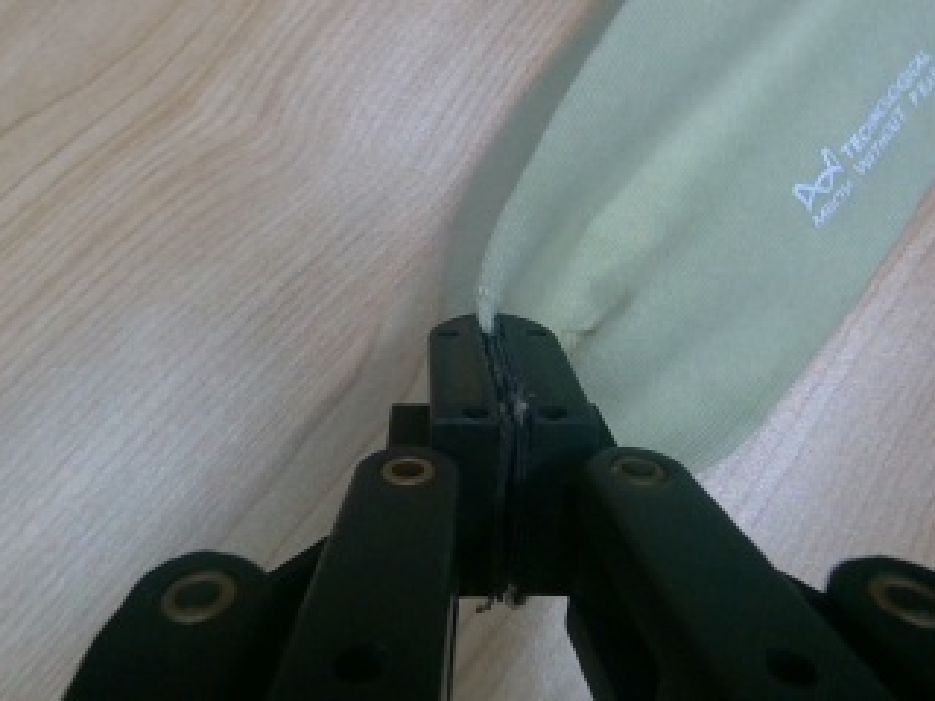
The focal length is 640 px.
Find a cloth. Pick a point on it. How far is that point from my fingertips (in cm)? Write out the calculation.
Where the fingertips would meet: at (480, 393), depth ≈ 11.4 cm
Cloth: at (761, 121), depth ≈ 11.2 cm
Forward = object depth - fingertip depth = 11.2 - 11.4 = -0.2 cm
Right of the fingertips ≈ 5.0 cm
Down from the fingertips ≈ -4.8 cm
Distance = √(forward² + right² + down²) = √((-0.2)² + 5.0² + (-4.8)²) = 6.9 cm
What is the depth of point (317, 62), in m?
0.139
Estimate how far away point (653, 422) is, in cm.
10.1
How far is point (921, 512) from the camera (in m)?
0.119
